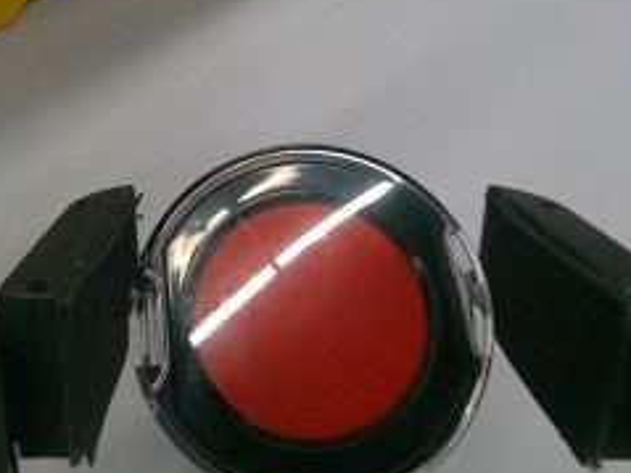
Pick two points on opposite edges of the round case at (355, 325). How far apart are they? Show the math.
Real size ≈ 5.0 cm
Endpoints: (141, 325), (489, 325)
Apparent size = 489 - 141 = 348 px
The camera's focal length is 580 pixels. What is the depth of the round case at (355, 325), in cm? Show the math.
Distance from the camera = focal length * real size / apparent size = 580 * 5.0 / 348 = 8.3 cm
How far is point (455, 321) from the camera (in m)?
0.084
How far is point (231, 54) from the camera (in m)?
0.217
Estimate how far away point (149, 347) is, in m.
0.080
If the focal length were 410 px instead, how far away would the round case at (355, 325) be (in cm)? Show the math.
Distance from the camera = focal length * real size / apparent size = 410 * 5.0 / 348 = 5.9 cm
